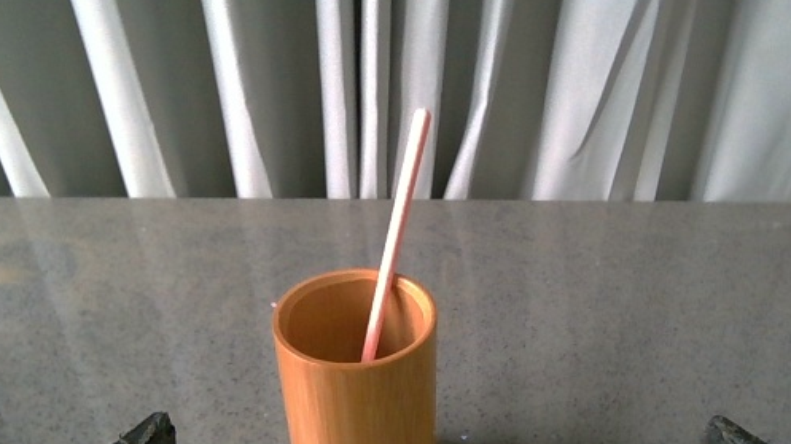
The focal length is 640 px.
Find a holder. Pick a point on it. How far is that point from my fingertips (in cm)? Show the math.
Where the fingertips would meet: pixel (434, 432), depth ≈ 10.0 cm
Holder: pixel (358, 408), depth ≈ 28.9 cm
Forward = object depth - fingertip depth = 28.9 - 10.0 = 18.9 cm
Right of the fingertips ≈ -2.0 cm
Down from the fingertips ≈ 3.1 cm
Total distance = √(forward² + right² + down²) = √(18.9² + (-2.0)² + 3.1²) = 19.3 cm
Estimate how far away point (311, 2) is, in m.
0.620
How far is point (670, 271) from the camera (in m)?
0.574
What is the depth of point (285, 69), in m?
0.659
